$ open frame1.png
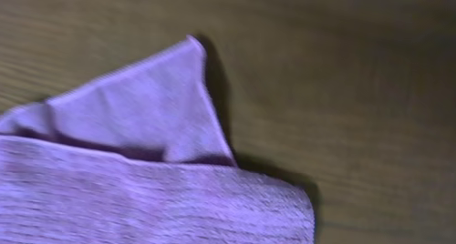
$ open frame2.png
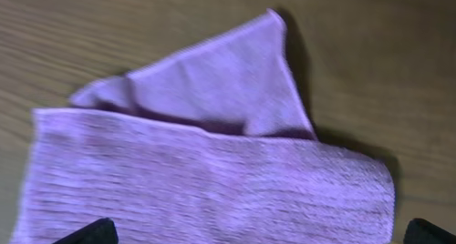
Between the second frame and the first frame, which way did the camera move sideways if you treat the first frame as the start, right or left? Left
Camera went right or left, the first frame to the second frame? Left
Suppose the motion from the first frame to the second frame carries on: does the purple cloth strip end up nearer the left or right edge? Right
